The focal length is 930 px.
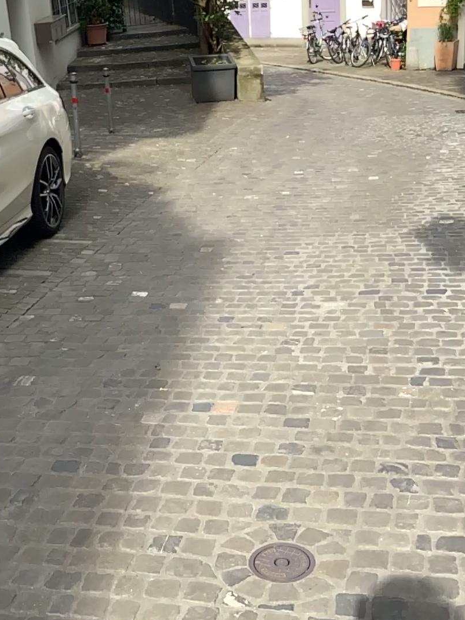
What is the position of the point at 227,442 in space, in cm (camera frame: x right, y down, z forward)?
(-2, 48, 339)

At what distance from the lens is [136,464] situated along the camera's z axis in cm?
327

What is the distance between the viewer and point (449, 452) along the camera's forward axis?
10.6ft

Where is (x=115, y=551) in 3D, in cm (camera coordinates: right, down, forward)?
(-35, 71, 277)

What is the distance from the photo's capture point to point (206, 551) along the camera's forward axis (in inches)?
108

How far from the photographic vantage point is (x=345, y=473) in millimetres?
3141

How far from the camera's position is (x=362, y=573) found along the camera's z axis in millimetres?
2627

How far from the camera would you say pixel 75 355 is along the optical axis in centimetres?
430

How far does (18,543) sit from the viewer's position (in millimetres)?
2841

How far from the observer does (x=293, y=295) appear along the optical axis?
4.89 metres

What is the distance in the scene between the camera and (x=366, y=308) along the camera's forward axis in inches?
182
